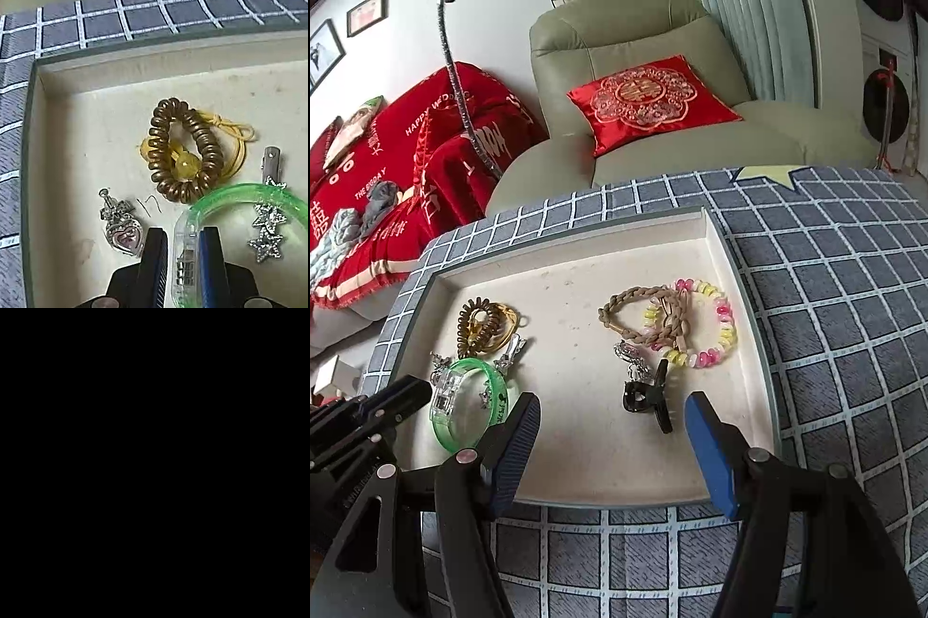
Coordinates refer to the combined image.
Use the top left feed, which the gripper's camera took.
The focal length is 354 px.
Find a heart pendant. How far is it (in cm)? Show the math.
Position in the image: (125, 231)
Edges: (104, 226), (139, 218)
Size in pixels = √((139 - 104)² + (226 - 218)²) = 36 px
Real size ≈ 1.7 cm
Distance = focal length × real size / size in pixels = 354 × 1.7 / 36 = 16.7 cm
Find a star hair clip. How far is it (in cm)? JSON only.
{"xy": [265, 223], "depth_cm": 16.7}
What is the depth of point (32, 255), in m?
0.135
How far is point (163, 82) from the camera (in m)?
0.238
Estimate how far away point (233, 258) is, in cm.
15.9
